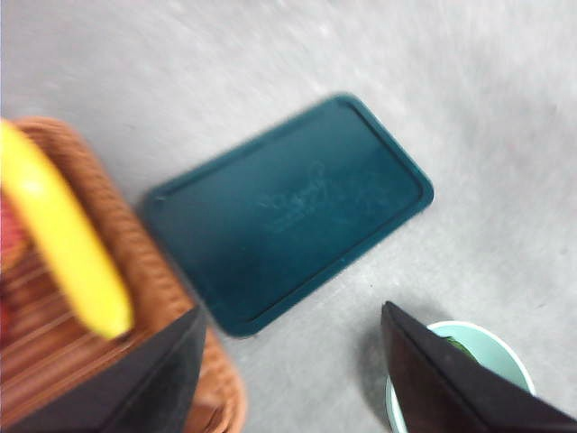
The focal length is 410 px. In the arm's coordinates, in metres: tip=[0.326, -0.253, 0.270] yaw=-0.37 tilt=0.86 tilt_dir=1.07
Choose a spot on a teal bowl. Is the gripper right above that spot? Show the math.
Teal bowl: pixel (488, 347)
Going straight down, the gripper lands at: (255, 392)
Offset right in the picture ~ 0.190 m
Offset up in the picture ~ 0.032 m
Picture right, in the arm's axes = (cos(yaw), sin(yaw)) = (cos(-0.37), sin(-0.37)) = (0.932, -0.362)
Picture up, in the arm's axes = (-sin(yaw), cos(yaw)) = (0.362, 0.932)
Move = offset right * picture right + offset up * picture up = 0.190 * (0.932, -0.362) + 0.032 * (0.362, 0.932) = (0.189, -0.039) m
Goal = tip + move = (0.326, -0.253) + (0.189, -0.039) = (0.515, -0.292) m
Length of the move = sqrt(0.189**2 + (-0.039)**2) = 0.193 m
Lined up (within 0.02 m)? 0.193 >= 0.02, so no
